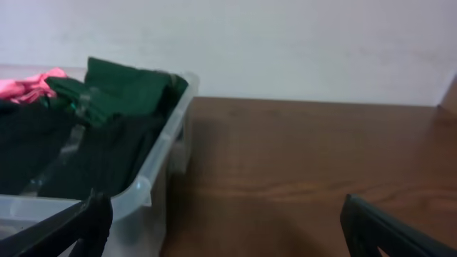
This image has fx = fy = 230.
Depth-wise, along the approach, the green garment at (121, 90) lies in front of the fingers by 20.9 cm.
Relative to my fingers, the green garment is on my left.
